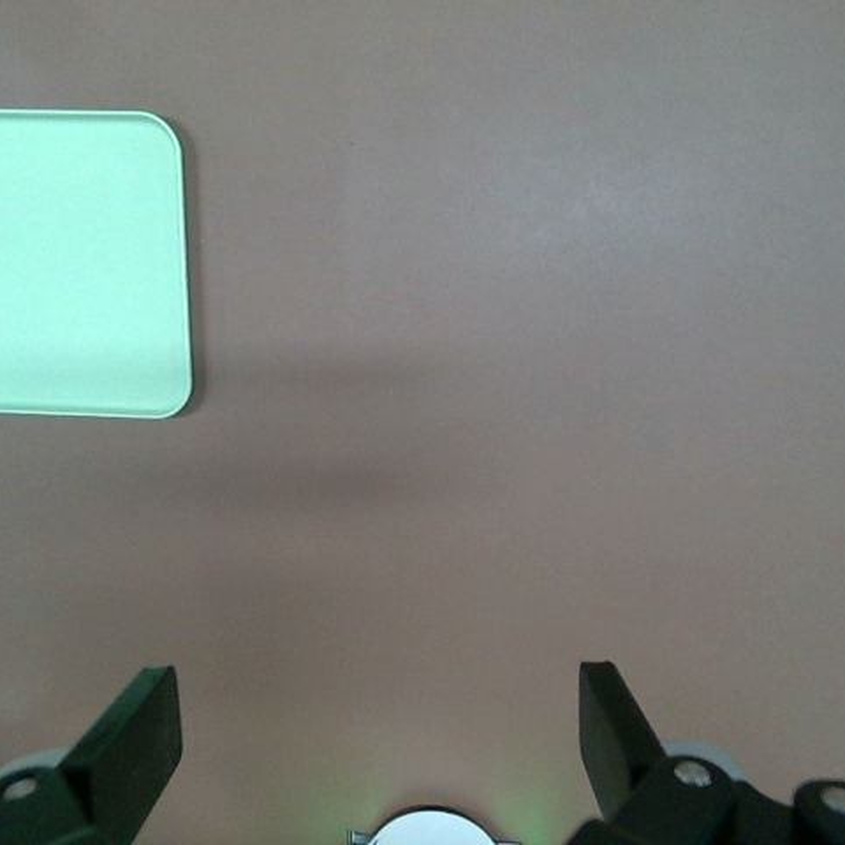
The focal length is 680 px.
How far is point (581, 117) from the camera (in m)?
0.56
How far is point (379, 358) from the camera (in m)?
0.62
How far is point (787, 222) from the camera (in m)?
0.57
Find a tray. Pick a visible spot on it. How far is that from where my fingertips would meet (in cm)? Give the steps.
Where the fingertips would meet: pixel (380, 673), depth ≈ 16.4 cm
Tray: pixel (23, 233), depth ≈ 60.5 cm
Ahead = object depth − fingertip depth = 60.5 − 16.4 = 44.1 cm
Right of the fingertips ≈ -34.8 cm
Down from the fingertips ≈ -23.2 cm
Total distance = √(ahead² + right² + down²) = √(44.1² + (-34.8)² + (-23.2)²) = 60.8 cm
